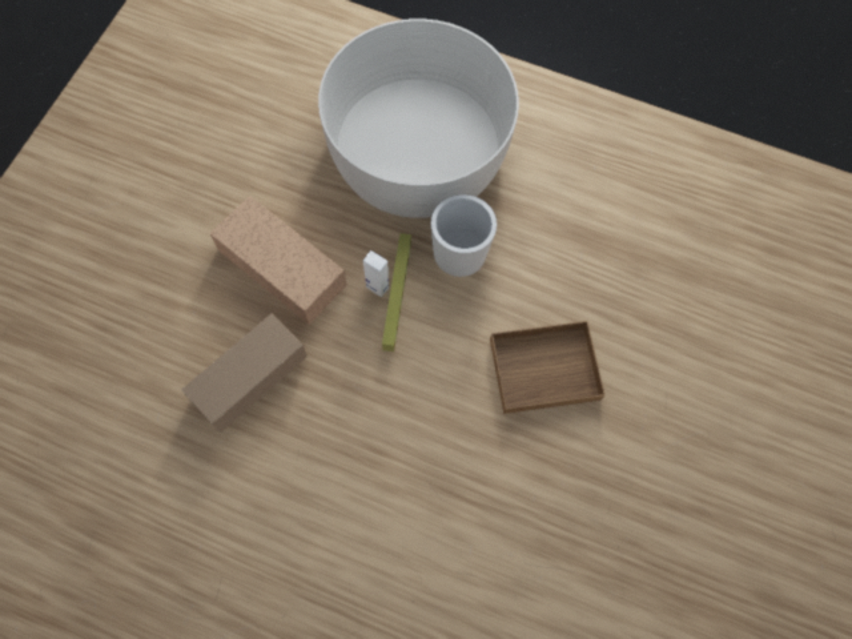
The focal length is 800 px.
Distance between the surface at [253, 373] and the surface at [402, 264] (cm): 22.7
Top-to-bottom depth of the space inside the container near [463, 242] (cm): 7.2
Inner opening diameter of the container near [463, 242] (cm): 6.8
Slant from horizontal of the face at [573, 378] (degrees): 0
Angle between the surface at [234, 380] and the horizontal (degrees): 0
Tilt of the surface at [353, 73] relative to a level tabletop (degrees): 83
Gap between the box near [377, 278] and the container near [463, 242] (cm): 6.5
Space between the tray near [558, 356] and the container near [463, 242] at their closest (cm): 8.8
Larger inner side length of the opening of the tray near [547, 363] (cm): 11.7
